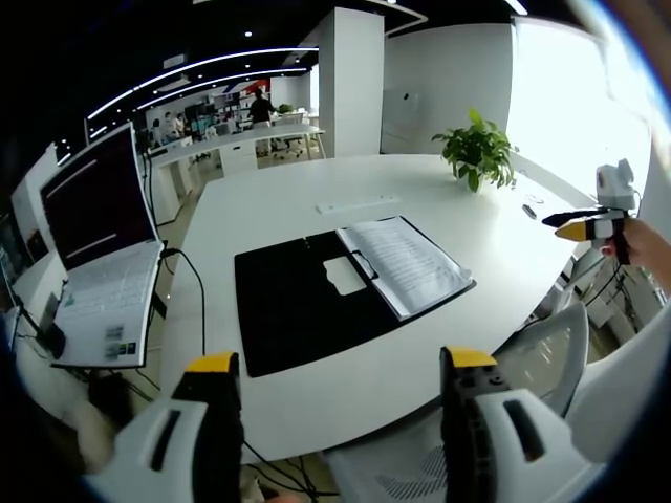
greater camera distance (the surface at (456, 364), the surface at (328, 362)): surface at (328, 362)
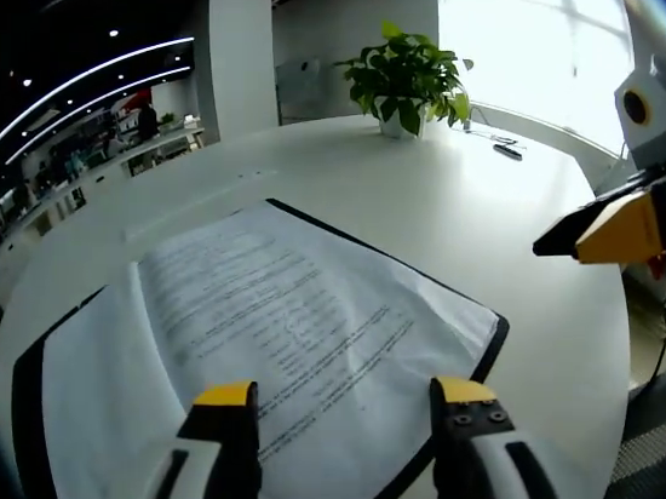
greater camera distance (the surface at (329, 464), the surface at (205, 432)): surface at (329, 464)
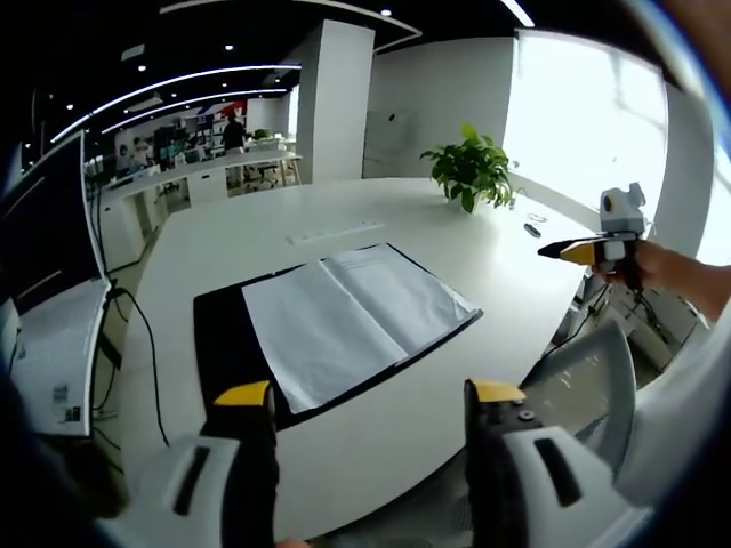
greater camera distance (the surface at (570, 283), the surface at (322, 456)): surface at (570, 283)
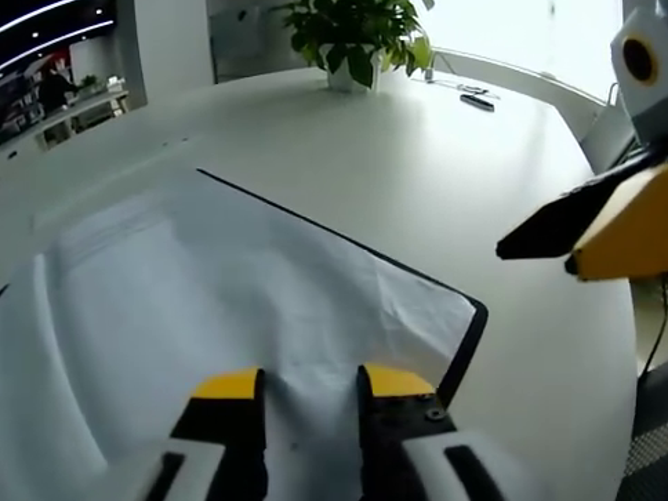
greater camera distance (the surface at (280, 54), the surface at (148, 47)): surface at (280, 54)
